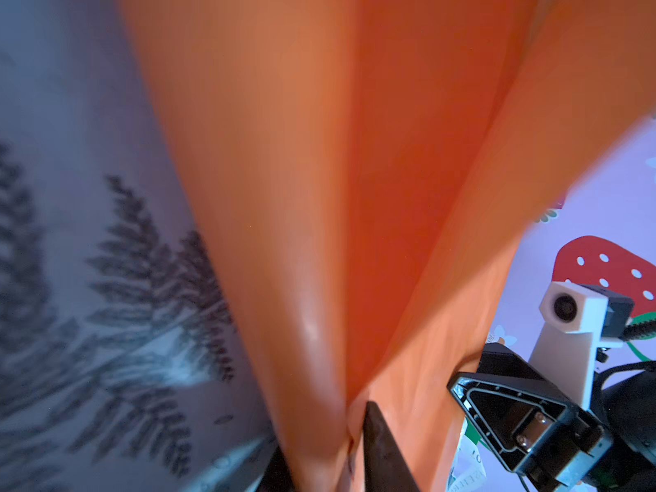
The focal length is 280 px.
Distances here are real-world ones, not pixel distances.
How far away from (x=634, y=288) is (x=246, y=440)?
676mm

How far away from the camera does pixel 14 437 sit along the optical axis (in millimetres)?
40

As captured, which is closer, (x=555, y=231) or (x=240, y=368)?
(x=240, y=368)

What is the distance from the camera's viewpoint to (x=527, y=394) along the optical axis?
0.610 ft

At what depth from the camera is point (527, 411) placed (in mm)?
192

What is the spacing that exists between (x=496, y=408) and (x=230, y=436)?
219mm

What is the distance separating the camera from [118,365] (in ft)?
0.16

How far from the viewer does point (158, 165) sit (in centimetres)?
4.8

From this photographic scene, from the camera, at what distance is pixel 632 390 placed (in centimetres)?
21.4

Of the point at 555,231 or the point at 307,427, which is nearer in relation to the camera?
the point at 307,427

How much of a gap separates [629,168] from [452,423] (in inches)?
22.63

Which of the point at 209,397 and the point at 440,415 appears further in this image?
the point at 440,415

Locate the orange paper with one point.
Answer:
[296, 213]

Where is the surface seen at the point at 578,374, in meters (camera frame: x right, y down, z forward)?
(0.192, 0.092, 0.199)

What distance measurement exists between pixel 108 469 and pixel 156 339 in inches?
0.92

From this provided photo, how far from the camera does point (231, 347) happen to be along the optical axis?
0.07m

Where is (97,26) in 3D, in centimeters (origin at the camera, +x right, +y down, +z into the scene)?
(-3.1, -2.8, 3.9)

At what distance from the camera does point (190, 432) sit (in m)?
0.06
